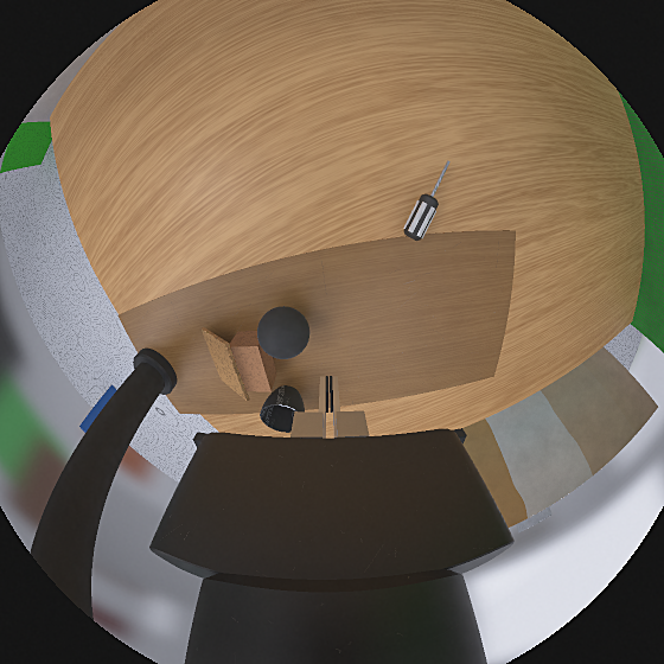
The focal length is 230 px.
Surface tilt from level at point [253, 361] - 0°
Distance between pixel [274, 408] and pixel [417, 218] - 12.1 in
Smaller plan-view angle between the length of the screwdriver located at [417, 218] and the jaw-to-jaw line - 67°
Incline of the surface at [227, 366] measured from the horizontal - 35°
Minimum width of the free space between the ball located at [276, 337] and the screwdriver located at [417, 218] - 5.2 in
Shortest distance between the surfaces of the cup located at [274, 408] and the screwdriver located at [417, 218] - 9.3 in
